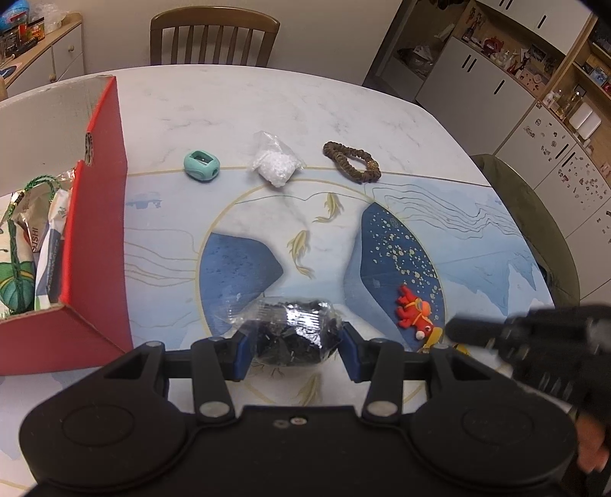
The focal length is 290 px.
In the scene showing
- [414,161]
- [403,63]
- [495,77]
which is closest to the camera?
[414,161]

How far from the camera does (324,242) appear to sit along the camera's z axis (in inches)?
10.69

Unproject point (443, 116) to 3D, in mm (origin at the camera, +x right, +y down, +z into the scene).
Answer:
(1237, -1240, 1995)

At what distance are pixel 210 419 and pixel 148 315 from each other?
0.16 meters

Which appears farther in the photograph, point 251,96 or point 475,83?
point 475,83

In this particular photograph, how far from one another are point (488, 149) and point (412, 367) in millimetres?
2287

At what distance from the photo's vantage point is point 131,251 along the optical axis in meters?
0.21

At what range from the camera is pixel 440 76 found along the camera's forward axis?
6.187 feet

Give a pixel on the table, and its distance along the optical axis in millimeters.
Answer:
[229, 103], 355 millimeters

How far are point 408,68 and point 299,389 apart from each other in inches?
118.47

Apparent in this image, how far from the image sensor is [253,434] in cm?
5.2

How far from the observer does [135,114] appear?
11.71 inches

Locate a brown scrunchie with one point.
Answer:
(352, 161)

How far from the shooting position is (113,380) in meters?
0.06

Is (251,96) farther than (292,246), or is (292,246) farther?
(251,96)

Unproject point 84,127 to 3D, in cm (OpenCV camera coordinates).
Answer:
(-20.3, -12.6, 18.8)

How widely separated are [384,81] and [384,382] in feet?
10.69

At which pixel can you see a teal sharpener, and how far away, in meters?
(201, 166), 0.255 meters

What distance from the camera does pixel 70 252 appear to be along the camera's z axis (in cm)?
9.1

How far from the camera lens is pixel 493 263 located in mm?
345
